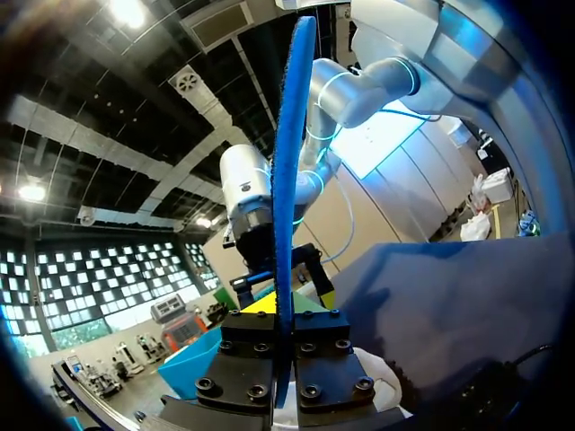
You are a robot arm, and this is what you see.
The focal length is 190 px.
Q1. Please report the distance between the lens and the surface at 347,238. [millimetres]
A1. 2117 millimetres

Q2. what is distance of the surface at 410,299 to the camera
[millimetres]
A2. 311 millimetres

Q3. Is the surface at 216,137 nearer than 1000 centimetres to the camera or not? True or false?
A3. True

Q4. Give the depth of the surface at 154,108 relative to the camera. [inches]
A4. 128.4 inches

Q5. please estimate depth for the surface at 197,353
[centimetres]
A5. 57.9 centimetres

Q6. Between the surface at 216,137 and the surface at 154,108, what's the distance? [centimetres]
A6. 232.5 centimetres

